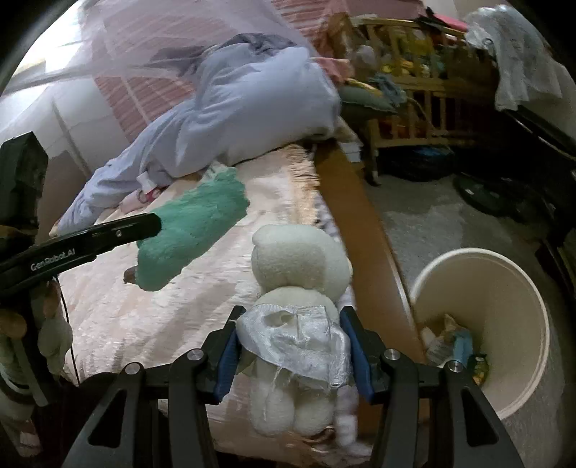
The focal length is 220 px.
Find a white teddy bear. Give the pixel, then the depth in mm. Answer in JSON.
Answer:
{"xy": [300, 288], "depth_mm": 111}

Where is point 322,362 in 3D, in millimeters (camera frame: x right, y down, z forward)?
(13, 44, 82)

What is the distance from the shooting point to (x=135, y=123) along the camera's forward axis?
3.924 feet

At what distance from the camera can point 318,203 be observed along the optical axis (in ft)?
0.899

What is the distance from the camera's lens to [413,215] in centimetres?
82.8

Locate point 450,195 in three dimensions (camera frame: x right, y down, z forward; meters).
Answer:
(0.780, -0.287, 0.839)

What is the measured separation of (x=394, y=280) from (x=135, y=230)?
0.228 metres

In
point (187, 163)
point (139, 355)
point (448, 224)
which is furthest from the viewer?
point (448, 224)

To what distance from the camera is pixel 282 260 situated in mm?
110

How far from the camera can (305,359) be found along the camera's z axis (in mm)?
83

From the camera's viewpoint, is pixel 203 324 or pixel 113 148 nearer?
pixel 203 324

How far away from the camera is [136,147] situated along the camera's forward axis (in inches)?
20.70

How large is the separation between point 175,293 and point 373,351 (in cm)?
27.2

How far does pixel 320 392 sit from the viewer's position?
0.082m

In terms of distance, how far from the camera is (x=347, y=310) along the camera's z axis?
0.107 metres

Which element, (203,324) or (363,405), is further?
(203,324)

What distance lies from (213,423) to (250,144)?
0.426 m

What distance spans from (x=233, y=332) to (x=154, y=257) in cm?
9.4

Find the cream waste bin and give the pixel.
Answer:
(532,288)
